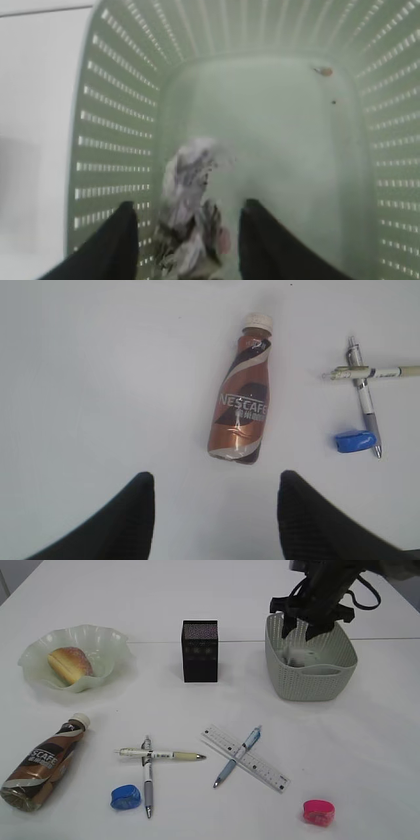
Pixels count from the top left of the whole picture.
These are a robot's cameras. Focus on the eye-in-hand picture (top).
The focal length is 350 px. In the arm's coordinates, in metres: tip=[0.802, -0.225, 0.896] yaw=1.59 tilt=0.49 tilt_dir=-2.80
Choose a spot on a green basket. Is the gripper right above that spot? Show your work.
Green basket: at (113, 120)
Going straight down, the gripper lands at: (208, 183)
Offset right in the image ≈ -0.044 m
Offset up in the image ≈ 0.035 m
Image right, in the arm's axes = (cos(yaw), sin(yaw)) = (cos(1.59), sin(1.59)) = (-0.019, 1.000)
Image up, in the arm's axes = (-sin(yaw), cos(yaw)) = (-1.000, -0.019)
Move = offset right × image right + offset up × image up = -0.044 × (-0.019, 1.000) + 0.035 × (-1.000, -0.019) = (-0.034, -0.045) m
New position = tip + move = (0.802, -0.225) + (-0.034, -0.045) = (0.768, -0.270) m
Length of the move = √((-0.034)² + (-0.045)²) = 0.056 m
Lined up (within 0.02 m)? 0.056 ≥ 0.02, so no
